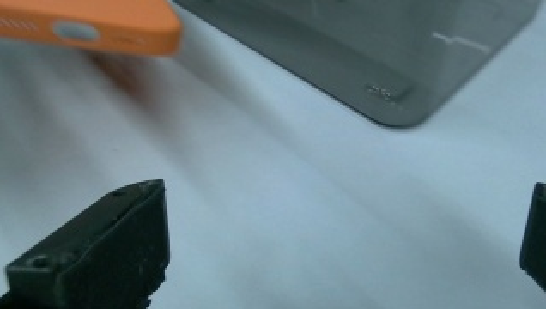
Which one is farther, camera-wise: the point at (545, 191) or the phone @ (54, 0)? phone @ (54, 0)
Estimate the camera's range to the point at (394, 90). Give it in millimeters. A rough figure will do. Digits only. 203
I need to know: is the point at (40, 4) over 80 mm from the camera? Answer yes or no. yes
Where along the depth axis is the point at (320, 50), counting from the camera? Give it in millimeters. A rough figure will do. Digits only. 233
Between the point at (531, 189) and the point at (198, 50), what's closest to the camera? point at (531, 189)
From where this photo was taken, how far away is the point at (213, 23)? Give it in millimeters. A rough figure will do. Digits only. 265
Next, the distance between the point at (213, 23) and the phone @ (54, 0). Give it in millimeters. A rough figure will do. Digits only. 128
